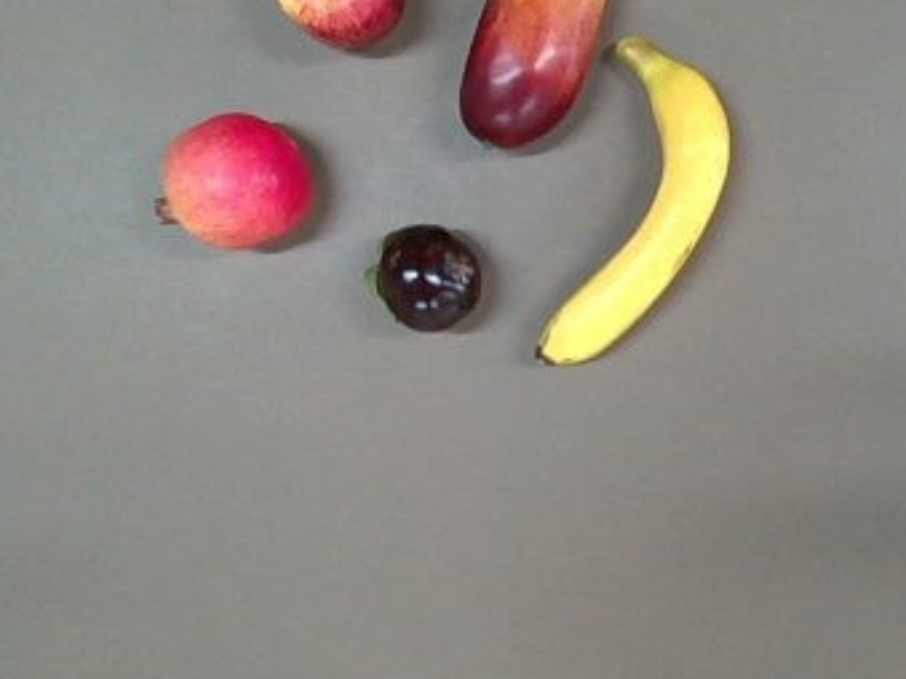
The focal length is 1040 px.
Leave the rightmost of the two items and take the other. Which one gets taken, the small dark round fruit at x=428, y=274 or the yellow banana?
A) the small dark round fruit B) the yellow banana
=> A
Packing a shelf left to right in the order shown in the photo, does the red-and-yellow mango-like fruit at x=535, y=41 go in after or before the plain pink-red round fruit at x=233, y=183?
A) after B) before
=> A
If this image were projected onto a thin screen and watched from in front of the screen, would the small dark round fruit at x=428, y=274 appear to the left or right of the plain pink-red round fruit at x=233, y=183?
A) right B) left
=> A
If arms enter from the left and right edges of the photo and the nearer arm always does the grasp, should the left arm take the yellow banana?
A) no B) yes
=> A
